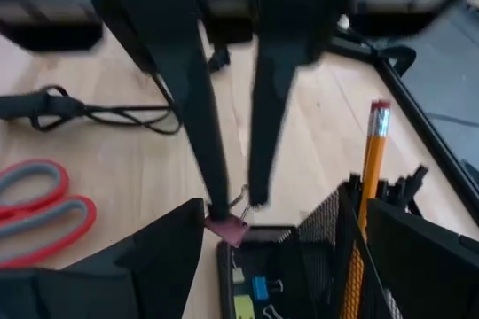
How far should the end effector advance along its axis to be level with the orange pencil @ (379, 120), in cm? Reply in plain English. The remaining forward travel before the fingers are even with the orange pencil @ (379, 120) is 4.7cm.
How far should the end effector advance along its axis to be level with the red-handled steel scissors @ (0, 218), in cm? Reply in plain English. The remaining forward travel before the fingers are even with the red-handled steel scissors @ (0, 218) is 5.6cm.
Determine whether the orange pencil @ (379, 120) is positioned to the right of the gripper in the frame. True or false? true
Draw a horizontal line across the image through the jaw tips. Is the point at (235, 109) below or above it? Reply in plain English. The point at (235, 109) appears above the jaw tips in the image.
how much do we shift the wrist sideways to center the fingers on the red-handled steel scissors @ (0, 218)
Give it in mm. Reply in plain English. With respect to the gripper tips, the lateral displacement of the red-handled steel scissors @ (0, 218) is 168mm left.
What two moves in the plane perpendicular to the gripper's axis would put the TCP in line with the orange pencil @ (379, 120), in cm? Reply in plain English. To line the gripper up with the orange pencil @ (379, 120) in its own frame, it should move 5.2cm right and 2.4cm up.
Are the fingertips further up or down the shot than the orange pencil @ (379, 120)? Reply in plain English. The fingertips are further down in the shot.
